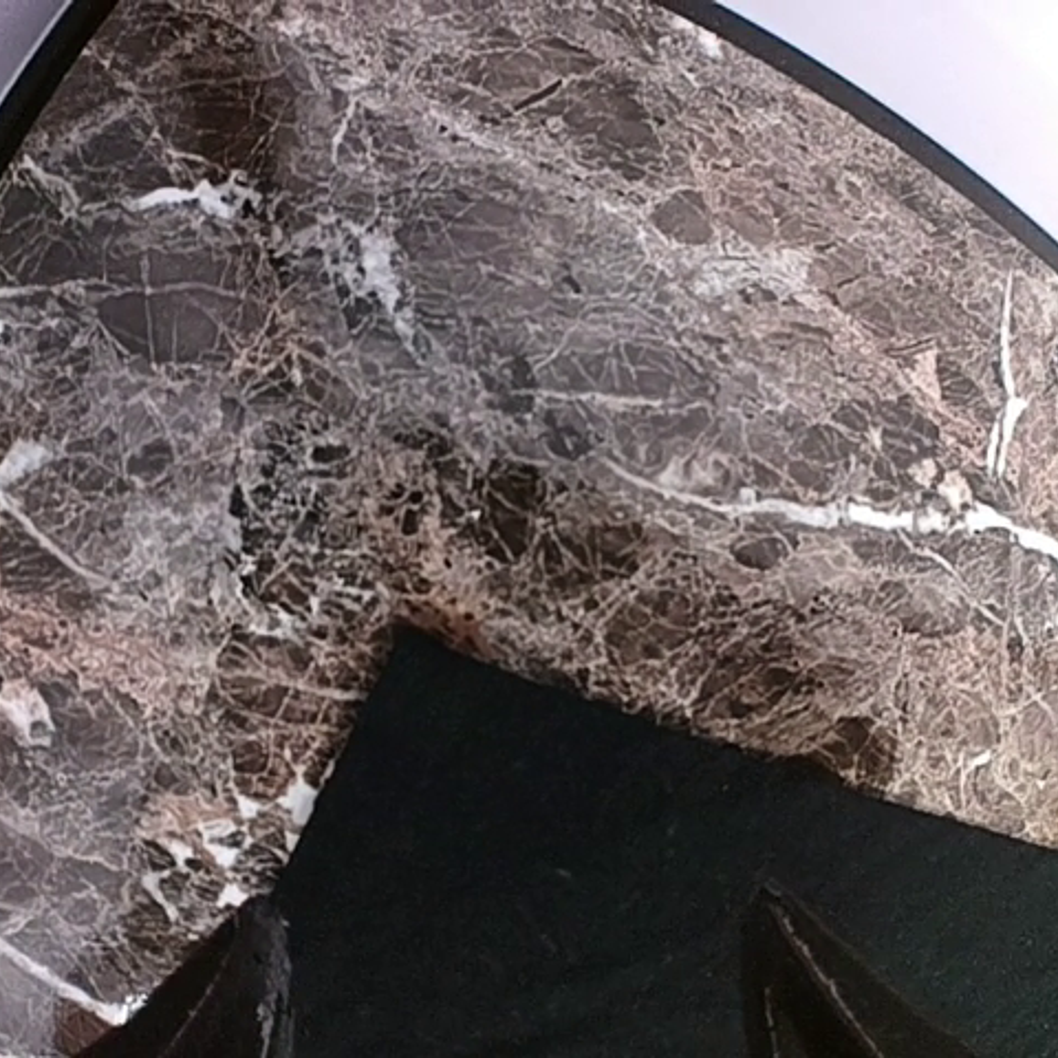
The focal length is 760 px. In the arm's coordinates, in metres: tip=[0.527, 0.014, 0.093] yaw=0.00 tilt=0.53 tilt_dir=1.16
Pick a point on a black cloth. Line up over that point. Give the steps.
Black cloth: pixel (525, 871)
Going straight down, the gripper lands at: (442, 794)
Error right in the image ~ 0.019 m
Error up in the image ~ -0.021 m
Image right, in the arm's axes = (cos(yaw), sin(yaw)) = (cos(0.00), sin(0.00)) = (1.000, 0.000)
Image up, in the arm's axes = (-sin(yaw), cos(yaw)) = (0.000, 1.000)
Move = error right * image right + error up * image up = 0.019 * (1.000, 0.000) + (-0.021) * (0.000, 1.000) = (0.019, -0.021) m
Goal = tip + move = (0.527, 0.014) + (0.019, -0.021) = (0.546, -0.007) m
Distance to move = sqrt(0.019**2 + (-0.021)**2) = 0.028 m
Lined up already (within 0.02 m)? 0.028 >= 0.02, so no
